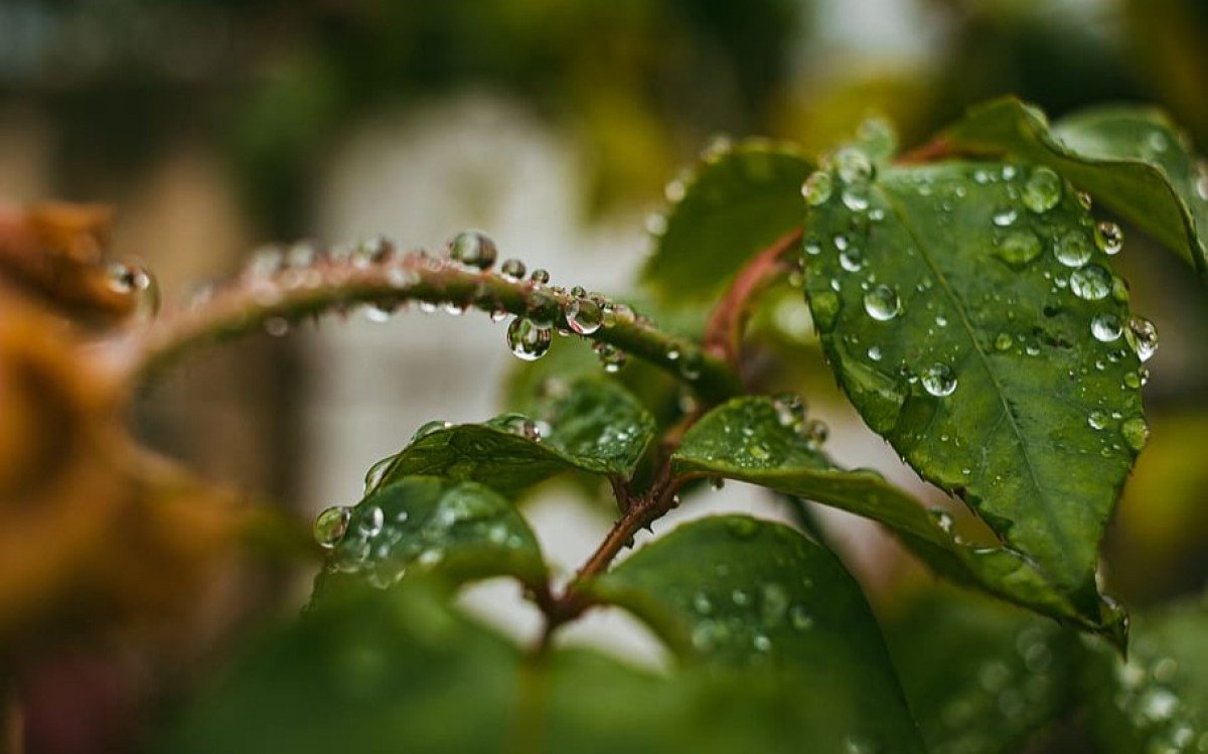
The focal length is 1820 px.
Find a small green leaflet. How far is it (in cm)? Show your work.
Position in the image: (986, 347)
Opposite edges: (870, 169), (1098, 608)
Span in pixels = √((1098 − 870)² + (608 − 169)²) = 495 px
Actual span ≈ 3.3 cm
Depth = focal length × actual span ÷ span in pixels = 1820 × 3.3 ÷ 495 = 12.1 cm
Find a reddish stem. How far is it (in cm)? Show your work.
Position in the image: (743, 297)
Opposite edges: (709, 354), (797, 228)
Span in pixels = √((797 − 709)² + (354 − 228)²) = 154 px
Actual span ≈ 1.2 cm
Depth = focal length × actual span ÷ span in pixels = 1820 × 1.2 ÷ 154 = 14.2 cm
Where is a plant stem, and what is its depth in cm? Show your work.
Position in the image: (395, 291)
Opposite edges: (115, 339), (733, 373)
Span in pixels = √((733 − 115)² + (373 − 339)²) = 619 px
Actual span ≈ 4.8 cm
Depth = focal length × actual span ÷ span in pixels = 1820 × 4.8 ÷ 619 = 14.1 cm
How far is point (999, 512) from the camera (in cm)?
11.4
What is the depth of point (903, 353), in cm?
12.1
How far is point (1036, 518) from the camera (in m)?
0.11
